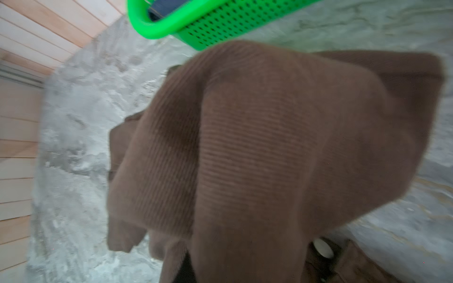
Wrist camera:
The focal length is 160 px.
how far ahead along the gripper direction is the green basket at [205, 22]
Report lengths in centimetres. Answer: approximately 15.7cm
how far ahead along the gripper direction is the pale button
Report lengths in centimetres. Answer: approximately 2.8cm
The gripper should point straight at the green basket. How far must it move in each in-plane direction? Report lengths in centimetres. Answer: 0.9cm left / 11.7cm up
